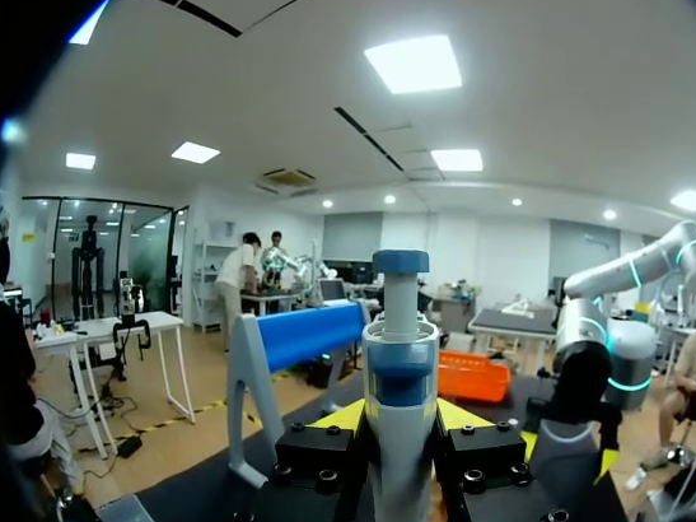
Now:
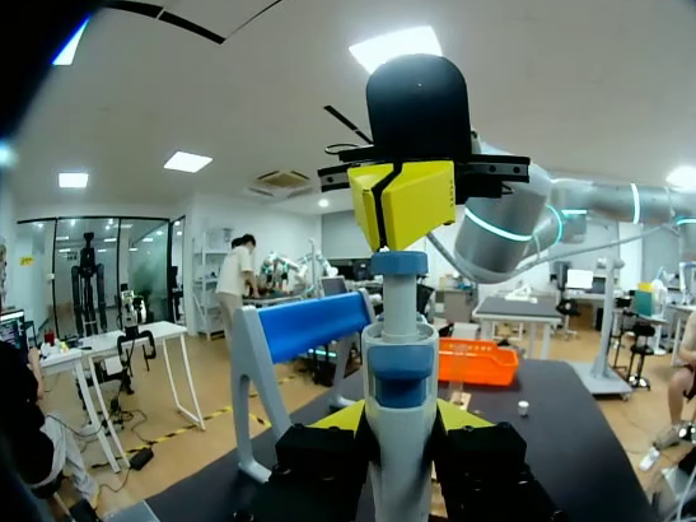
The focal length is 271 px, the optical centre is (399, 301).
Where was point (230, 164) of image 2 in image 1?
[237, 159]
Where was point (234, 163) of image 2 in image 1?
[241, 158]
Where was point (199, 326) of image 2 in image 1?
[195, 318]
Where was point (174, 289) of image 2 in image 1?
[173, 279]
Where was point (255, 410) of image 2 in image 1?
[247, 407]
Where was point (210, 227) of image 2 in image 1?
[213, 219]
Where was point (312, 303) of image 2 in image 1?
[310, 312]
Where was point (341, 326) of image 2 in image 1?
[337, 336]
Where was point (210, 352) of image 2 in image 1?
[205, 344]
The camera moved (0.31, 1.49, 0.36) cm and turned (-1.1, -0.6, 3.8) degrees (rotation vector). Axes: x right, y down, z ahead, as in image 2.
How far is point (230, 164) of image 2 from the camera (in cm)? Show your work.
Same point in image 1: (237, 159)
Lens distortion: too large to triangulate
Depth by eye ≈ 287.3 cm
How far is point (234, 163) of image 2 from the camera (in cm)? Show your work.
Same point in image 1: (241, 158)
Lens distortion: too large to triangulate
Depth by eye ≈ 285.3 cm
